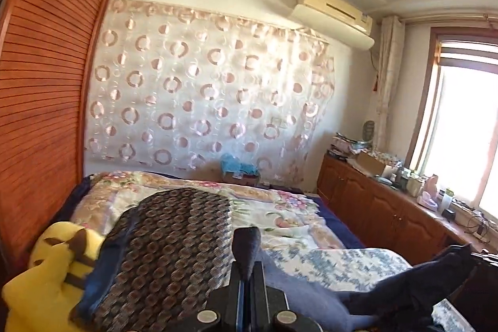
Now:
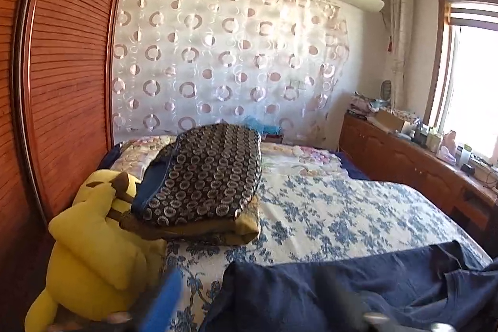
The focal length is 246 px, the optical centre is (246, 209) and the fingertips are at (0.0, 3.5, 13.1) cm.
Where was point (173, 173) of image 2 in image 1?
[126, 263]
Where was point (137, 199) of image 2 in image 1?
[86, 297]
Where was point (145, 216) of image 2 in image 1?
[93, 326]
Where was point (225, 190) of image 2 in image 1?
[183, 299]
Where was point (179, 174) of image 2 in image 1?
[133, 267]
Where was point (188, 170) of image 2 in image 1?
[144, 262]
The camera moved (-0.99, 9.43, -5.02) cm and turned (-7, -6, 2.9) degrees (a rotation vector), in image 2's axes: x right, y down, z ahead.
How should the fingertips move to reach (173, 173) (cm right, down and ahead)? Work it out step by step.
Match in image 1: (126, 263)
Lens distortion: too large to triangulate
Depth ≈ 35.4 cm
Right of the camera ≈ -11.1 cm
Down from the camera ≈ -5.4 cm
Offset = (right, down, depth) - fingertips = (-11.1, -5.4, 35.4) - (0.0, 3.5, 13.1) = (-11.1, -8.9, 22.3) cm
If I closed now, would that point be between the fingertips? no
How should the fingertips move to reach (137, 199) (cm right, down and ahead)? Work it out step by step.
Match in image 1: (86, 297)
Lens distortion: too large to triangulate
Depth ≈ 28.7 cm
Right of the camera ≈ -13.7 cm
Down from the camera ≈ -1.2 cm
Offset = (right, down, depth) - fingertips = (-13.7, -1.2, 28.7) - (0.0, 3.5, 13.1) = (-13.7, -4.7, 15.6) cm
If I closed now, would that point be between the fingertips? no
